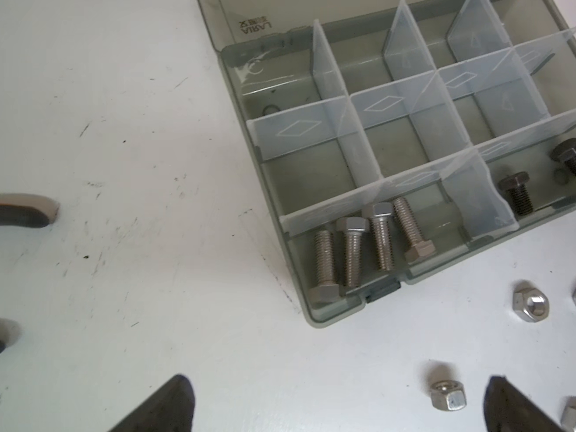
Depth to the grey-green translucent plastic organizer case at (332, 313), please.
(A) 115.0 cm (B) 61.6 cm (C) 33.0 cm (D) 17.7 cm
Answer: (D)
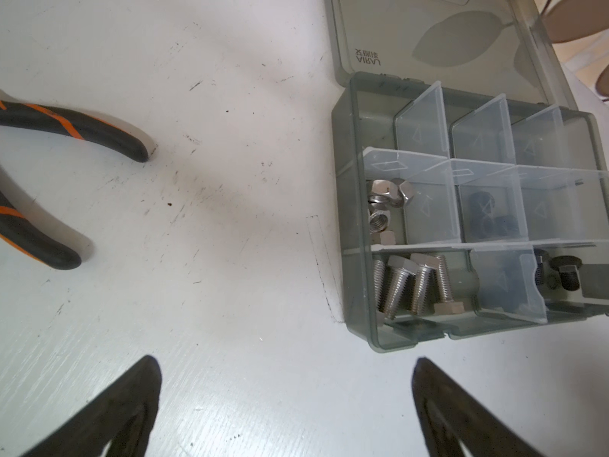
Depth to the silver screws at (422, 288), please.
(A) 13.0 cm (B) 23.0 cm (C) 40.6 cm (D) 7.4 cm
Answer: (B)
